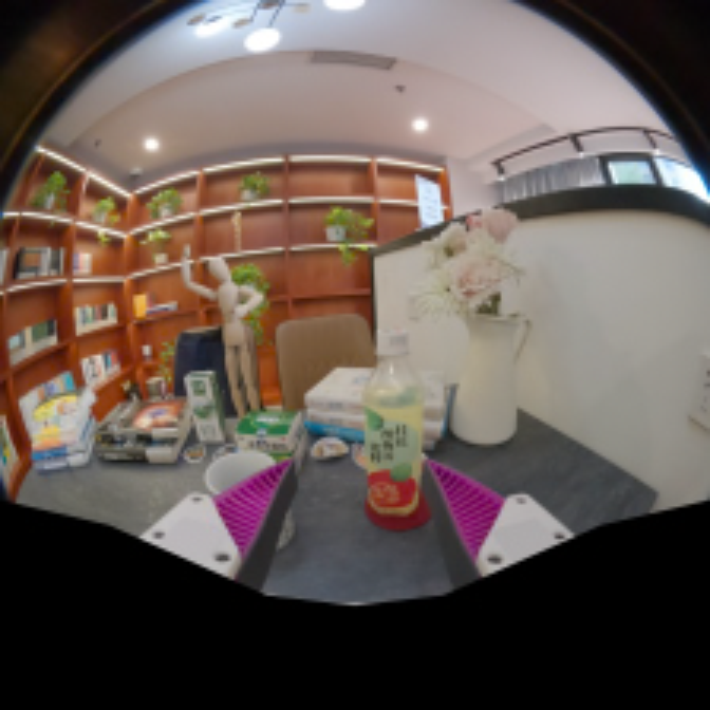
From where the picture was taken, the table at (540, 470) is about 0.3 m away.
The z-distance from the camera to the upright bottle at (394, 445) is 0.2 m.
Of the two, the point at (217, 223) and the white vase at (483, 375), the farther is the point at (217, 223).
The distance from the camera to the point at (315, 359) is 1.0 m.
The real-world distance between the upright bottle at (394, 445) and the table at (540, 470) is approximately 0.3 m.
